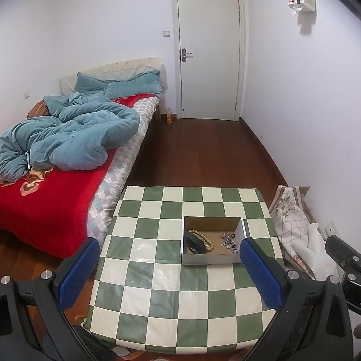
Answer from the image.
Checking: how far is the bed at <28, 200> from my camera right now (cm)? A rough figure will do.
~54 cm

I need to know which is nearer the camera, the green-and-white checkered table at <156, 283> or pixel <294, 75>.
the green-and-white checkered table at <156, 283>

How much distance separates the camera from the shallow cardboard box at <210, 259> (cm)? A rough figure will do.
~42 cm

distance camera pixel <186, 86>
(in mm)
~2127 mm

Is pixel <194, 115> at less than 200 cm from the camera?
no

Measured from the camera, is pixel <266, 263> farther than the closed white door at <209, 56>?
no

